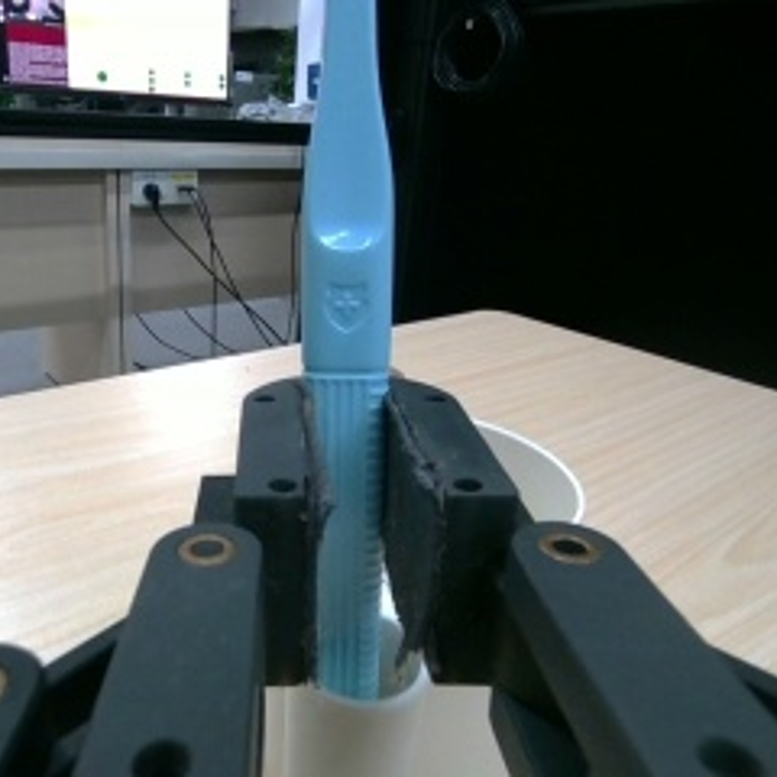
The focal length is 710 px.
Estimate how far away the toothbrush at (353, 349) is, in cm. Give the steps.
True size ≈ 1.2 cm
Opposite edges: (302, 349), (390, 349)
Size in pixels = 390 - 302 = 88 px
Distance = focal length · true size / size in pixels = 710 · 1.2 / 88 = 9.7 cm
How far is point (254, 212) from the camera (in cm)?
148.2
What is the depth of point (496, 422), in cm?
44.2
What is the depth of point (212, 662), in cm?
5.6
